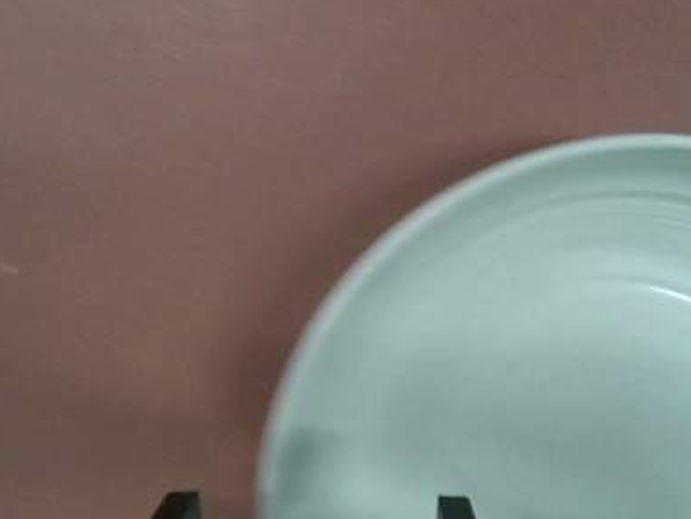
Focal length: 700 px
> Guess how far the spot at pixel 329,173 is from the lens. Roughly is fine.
8 in or so.
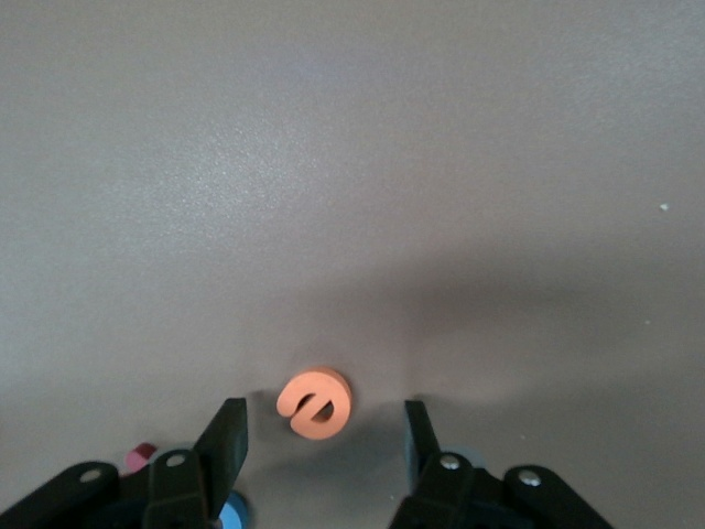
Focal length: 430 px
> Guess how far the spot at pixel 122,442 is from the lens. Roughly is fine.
7 in or so.
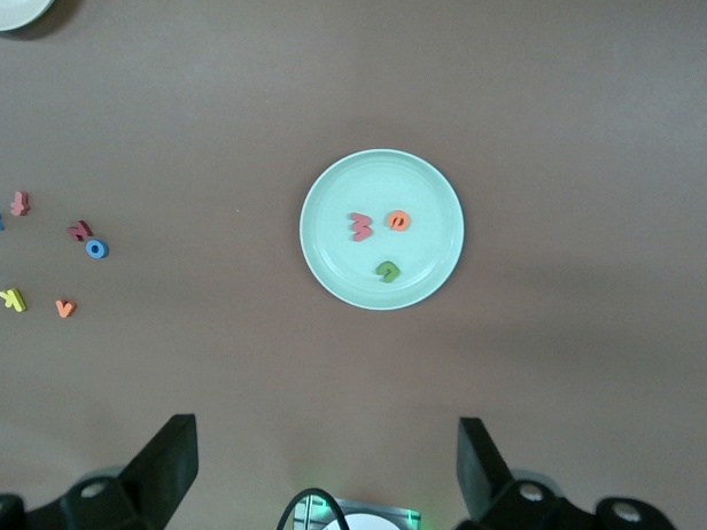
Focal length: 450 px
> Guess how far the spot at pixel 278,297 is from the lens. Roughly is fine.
24 in or so.
